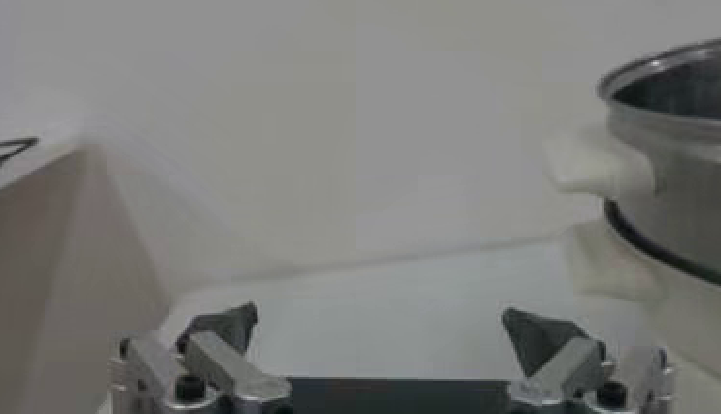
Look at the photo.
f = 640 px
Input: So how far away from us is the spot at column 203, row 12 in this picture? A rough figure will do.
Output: 67cm
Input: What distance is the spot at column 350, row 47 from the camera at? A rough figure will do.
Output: 67cm
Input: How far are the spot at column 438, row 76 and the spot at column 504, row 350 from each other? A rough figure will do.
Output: 29cm
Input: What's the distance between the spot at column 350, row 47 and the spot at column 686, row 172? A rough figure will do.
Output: 44cm
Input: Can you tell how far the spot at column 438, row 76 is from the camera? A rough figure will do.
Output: 67cm
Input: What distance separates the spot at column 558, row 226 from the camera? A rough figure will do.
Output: 71cm
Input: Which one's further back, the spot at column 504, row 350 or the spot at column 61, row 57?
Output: the spot at column 61, row 57
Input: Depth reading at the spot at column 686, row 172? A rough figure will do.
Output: 28cm
